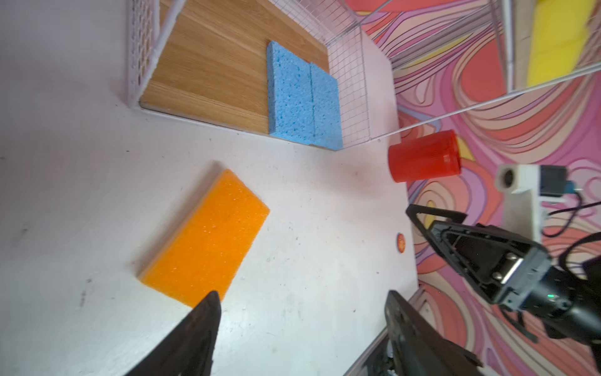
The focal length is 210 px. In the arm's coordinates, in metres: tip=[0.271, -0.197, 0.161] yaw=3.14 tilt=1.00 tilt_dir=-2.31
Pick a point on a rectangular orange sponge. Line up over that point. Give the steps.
Rectangular orange sponge: at (195, 267)
Where the gripper would land: (186, 269)
Error right in the picture ≈ 0.007 m
Error up in the picture ≈ 0.001 m
Picture right, in the arm's axes = (cos(yaw), sin(yaw)) = (cos(3.14), sin(3.14)) = (-1.000, 0.002)
Picture up, in the arm's axes = (-sin(yaw), cos(yaw)) = (-0.002, -1.000)
Move = error right · picture right + error up · picture up = 0.007 · (-1.000, 0.002) + 0.001 · (-0.002, -1.000) = (-0.007, -0.001) m
Goal = tip + move = (0.271, -0.197) + (-0.007, -0.001) = (0.264, -0.198) m
Distance to move = √((-0.007)² + (-0.001)²) = 0.007 m
Already lined up (within 0.02 m)? 0.007 < 0.02, so yes
